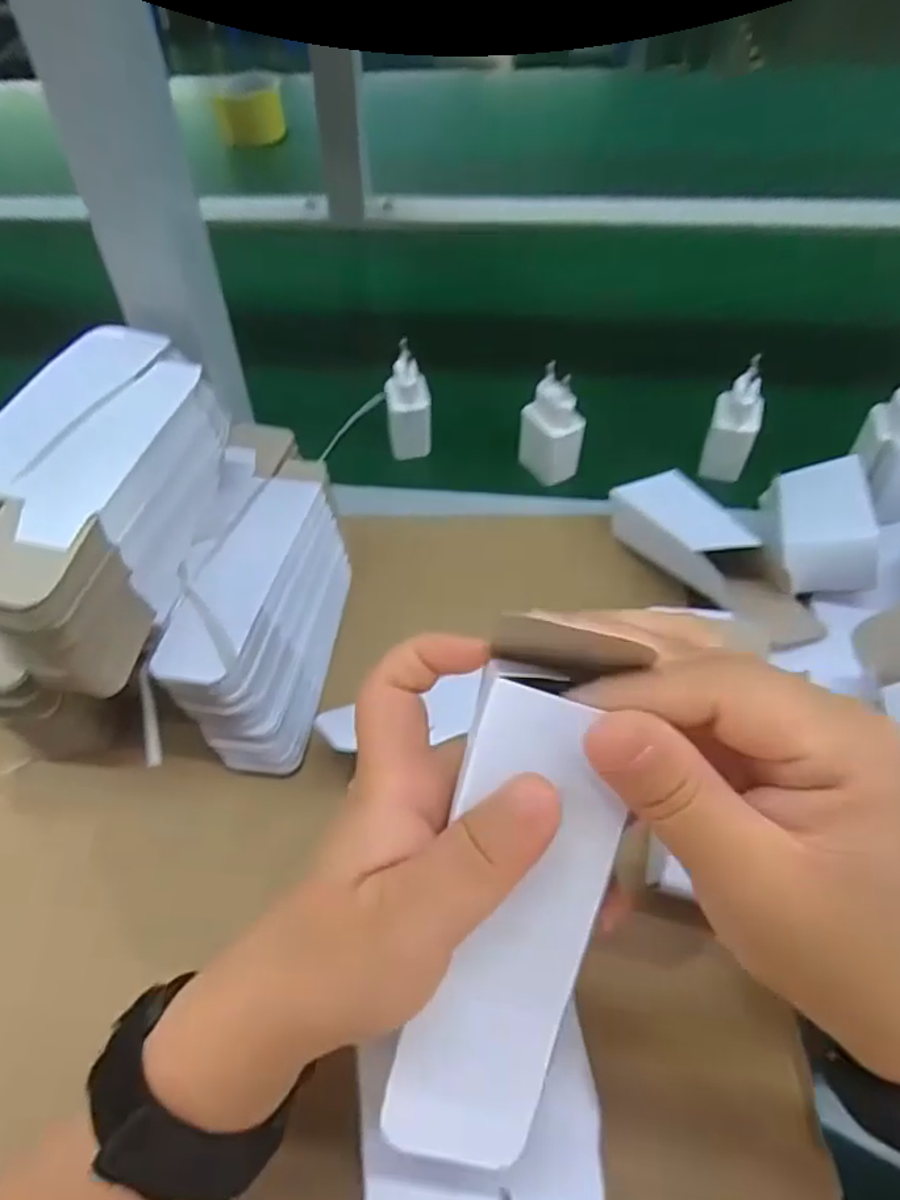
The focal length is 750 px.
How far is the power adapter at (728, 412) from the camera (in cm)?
50.5
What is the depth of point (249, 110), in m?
0.91
